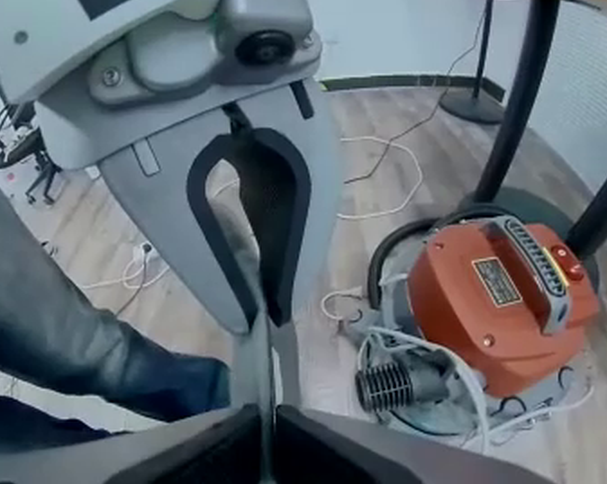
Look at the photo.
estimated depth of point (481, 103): 59.2 inches
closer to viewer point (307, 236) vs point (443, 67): point (307, 236)
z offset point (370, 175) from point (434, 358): 34.2 inches
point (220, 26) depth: 3.5 inches
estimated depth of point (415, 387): 10.1 inches
